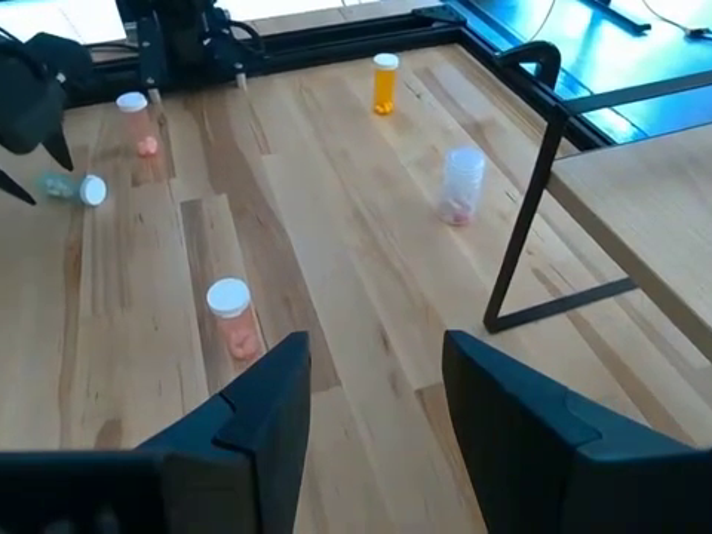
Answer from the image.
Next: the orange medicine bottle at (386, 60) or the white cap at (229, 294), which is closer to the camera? Going with the white cap.
